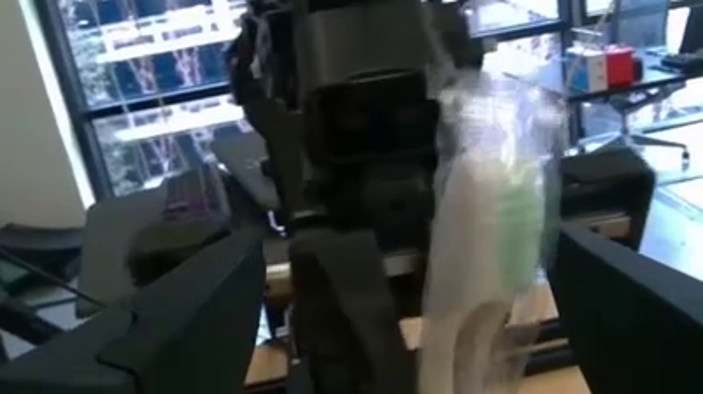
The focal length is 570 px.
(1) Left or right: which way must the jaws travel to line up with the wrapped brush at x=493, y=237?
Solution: Right
